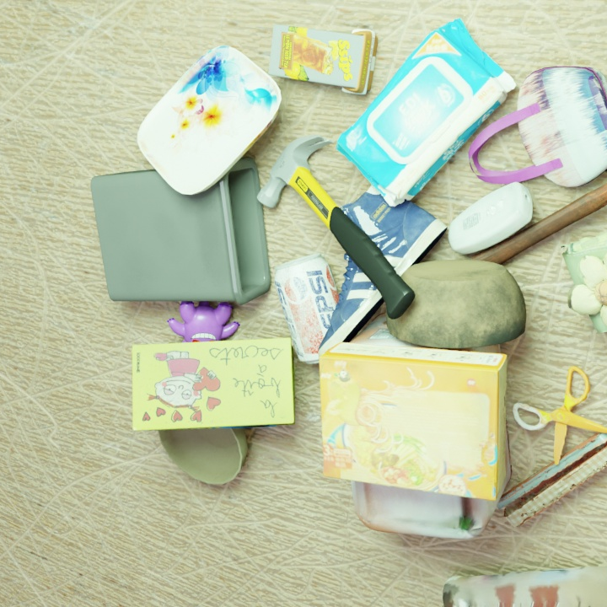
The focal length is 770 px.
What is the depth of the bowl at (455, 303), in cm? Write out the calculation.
Edge pixels: (386, 320), (525, 319)
Physical size across the line of sight ≈ 16.2 cm
Size in pixels = √((525 − 386)² + (320 − 319)²) = 139 px
Depth = focal length × physical size / size in pixels = 770 × 16.2 / 139 = 89.7 cm
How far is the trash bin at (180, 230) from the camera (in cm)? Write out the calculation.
Edge pixels: (97, 231), (265, 231)
Physical size across the line of sight ≈ 23.6 cm
Size in pixels = 265 − 97 = 168 px
Depth = focal length × physical size / size in pixels = 770 × 23.6 / 168 = 108.2 cm
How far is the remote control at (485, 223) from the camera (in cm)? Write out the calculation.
Edge pixels: (449, 244), (531, 194)
Physical size across the line of sight ≈ 11.5 cm
Size in pixels = √((531 − 449)² + (244 − 194)²) = 96 px
Depth = focal length × physical size / size in pixels = 770 × 11.5 / 96 = 92.2 cm
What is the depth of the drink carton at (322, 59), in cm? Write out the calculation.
Edge pixels: (271, 51), (374, 62)
Physical size across the line of sight ≈ 13.0 cm
Size in pixels = √((374 − 271)² + (62 − 51)²) = 104 px
Depth = focal length × physical size / size in pixels = 770 × 13.0 / 104 = 96.2 cm
